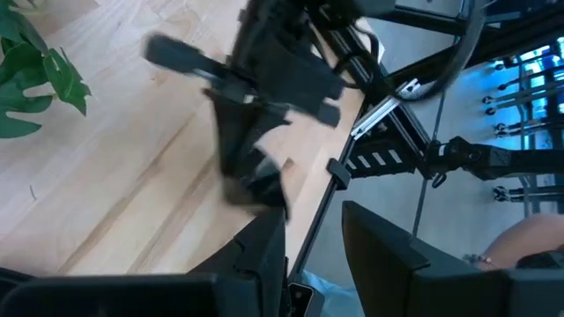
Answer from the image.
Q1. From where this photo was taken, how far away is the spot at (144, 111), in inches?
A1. 11.9 inches

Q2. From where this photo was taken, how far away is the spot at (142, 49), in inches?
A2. 12.3 inches

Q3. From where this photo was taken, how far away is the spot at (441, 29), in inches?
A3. 18.0 inches

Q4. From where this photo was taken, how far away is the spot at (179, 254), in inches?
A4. 11.8 inches

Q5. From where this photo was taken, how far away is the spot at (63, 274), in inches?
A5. 9.3 inches

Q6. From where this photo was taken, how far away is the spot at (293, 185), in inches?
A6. 16.7 inches

